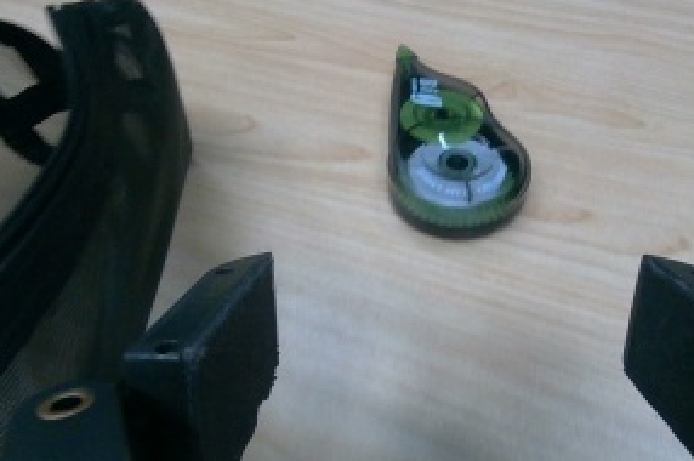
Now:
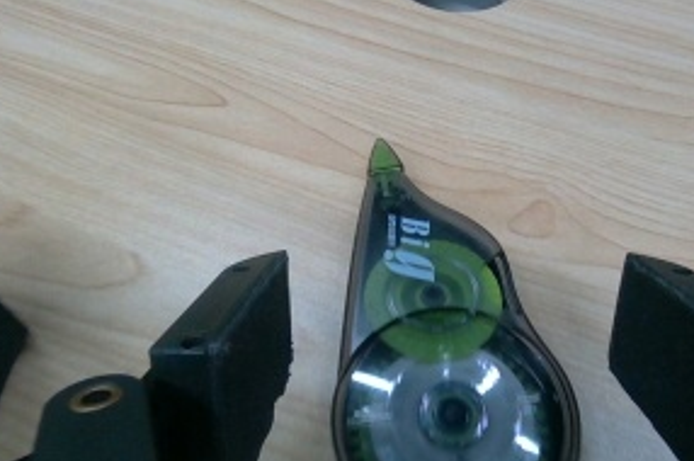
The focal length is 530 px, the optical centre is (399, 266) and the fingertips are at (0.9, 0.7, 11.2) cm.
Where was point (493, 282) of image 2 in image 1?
[476, 106]
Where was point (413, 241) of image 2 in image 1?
[427, 89]
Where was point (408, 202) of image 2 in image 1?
[422, 74]
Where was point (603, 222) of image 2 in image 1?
[548, 91]
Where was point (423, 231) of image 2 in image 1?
[433, 85]
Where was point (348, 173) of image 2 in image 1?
[380, 71]
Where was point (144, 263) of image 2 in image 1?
[254, 120]
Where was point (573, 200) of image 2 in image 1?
[528, 80]
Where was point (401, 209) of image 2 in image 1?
[419, 75]
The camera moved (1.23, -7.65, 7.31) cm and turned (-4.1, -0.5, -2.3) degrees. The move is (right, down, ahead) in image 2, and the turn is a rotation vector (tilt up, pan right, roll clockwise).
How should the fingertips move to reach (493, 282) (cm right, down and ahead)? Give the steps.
Same point in image 1: (476, 106)
Lens distortion: small
With the camera's turn undone = (476, 106) rotated by (4.1, 0.5, 2.3) degrees = (490, 67)
Parallax in y = 67 − 282 = -215 px
Pixels from centre = 67 − 266 = -199 px
Depth = (focal length × move down − pixels from centre × move ahead) ÷ parallax = (530 × (-7.65) − (-199) × 7.31) ÷ (-215) = (-4054.5 − (-1454.69)) ÷ (-215) = -2599.81 ÷ (-215) = 12.1 cm
Right of the camera = (x − centre x) × depth ÷ focal length = (493 − 399) × 12.1 ÷ 530 = 2.1 cm
Down from the camera = (y − centre y) × depth ÷ focal length = (282 − 266) × 12.1 ÷ 530 = 0.4 cm
From the fingertips = (right, down, depth) − fingertips = (2.1, 0.4, 12.1) − (0.9, 0.7, 11.2) = (1.2, -0.3, 0.9) cm
Would closing now pinch that exact spot? maybe
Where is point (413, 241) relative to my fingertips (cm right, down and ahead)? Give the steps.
Same point in image 1: (427, 89)
Lens distortion: small
With the camera's turn undone = (427, 89) rotated by (4.1, 0.5, 2.3) degrees = (441, 47)
Parallax in y = 47 − 241 = -194 px
Pixels from centre = 47 − 266 = -219 px
Depth = (focal length × move down − pixels from centre × move ahead) ÷ parallax = (530 × (-7.65) − (-219) × 7.31) ÷ (-194) = (-4054.5 − (-1600.89)) ÷ (-194) = -2453.61 ÷ (-194) = 12.6 cm
Right of the camera = (x − centre x) × depth ÷ focal length = (413 − 399) × 12.6 ÷ 530 = 0.3 cm
Down from the camera = (y − centre y) × depth ÷ focal length = (241 − 266) × 12.6 ÷ 530 = -0.6 cm
From the fingertips = (right, down, depth) − fingertips = (0.3, -0.6, 12.6) − (0.9, 0.7, 11.2) = (-0.6, -1.3, 1.4) cm
Would closing now pinch that exact spot? no
